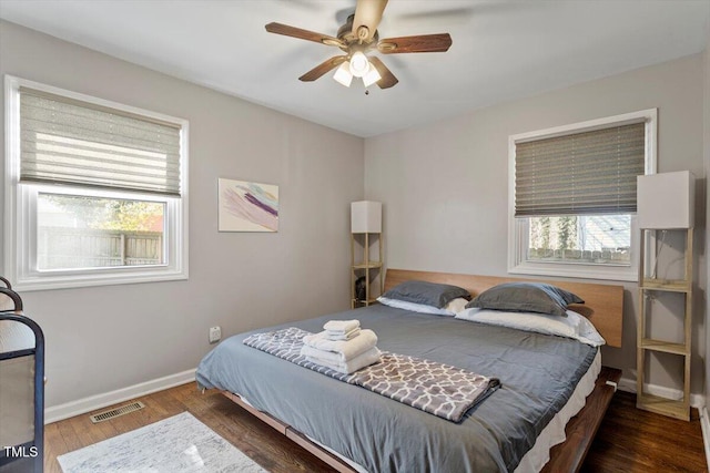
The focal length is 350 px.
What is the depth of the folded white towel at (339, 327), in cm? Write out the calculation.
Edges: (322, 327), (360, 325)
Physical span ≈ 21.2 cm
Span in the image = √((360 − 322)² + (327 − 325)²) = 38 px
Distance = focal length × physical span / span in the image = 350 × 21.2 / 38 = 195.3 cm
